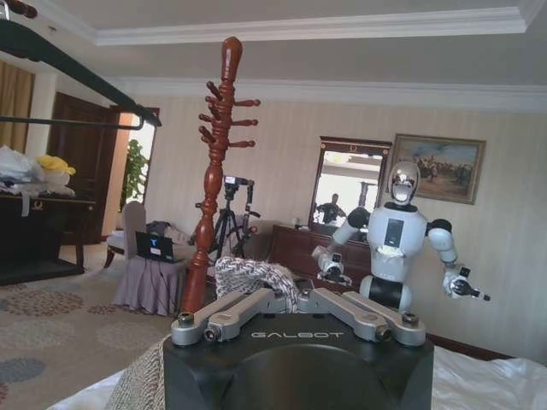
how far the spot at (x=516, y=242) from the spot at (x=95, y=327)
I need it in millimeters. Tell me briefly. A string stretched from the spot at (x=516, y=242) to the spot at (x=95, y=327) would measure 3602 mm.
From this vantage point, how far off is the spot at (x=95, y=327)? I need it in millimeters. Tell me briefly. The depth of the spot at (x=95, y=327) is 2412 mm.
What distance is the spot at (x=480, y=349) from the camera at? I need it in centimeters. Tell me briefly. The spot at (x=480, y=349) has a depth from the camera of 306.6 cm.
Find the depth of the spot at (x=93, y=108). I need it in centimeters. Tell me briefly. The estimated depth of the spot at (x=93, y=108) from the camera is 475.4 cm.
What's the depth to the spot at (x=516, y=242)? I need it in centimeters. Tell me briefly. Relative to the camera, the spot at (x=516, y=242) sits at a depth of 301.0 cm.
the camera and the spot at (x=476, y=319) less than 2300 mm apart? No
